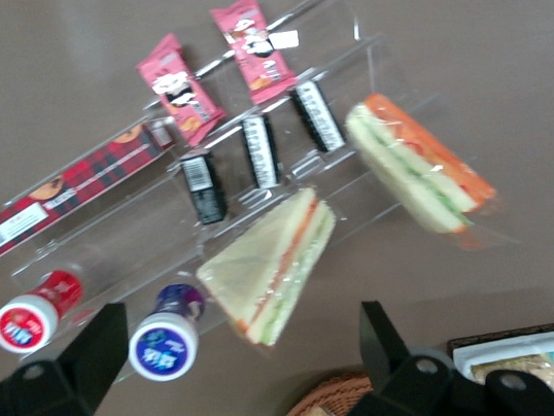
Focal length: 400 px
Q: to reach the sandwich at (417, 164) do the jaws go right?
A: yes
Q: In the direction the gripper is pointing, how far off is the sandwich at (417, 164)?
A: 0.184 metres ahead.
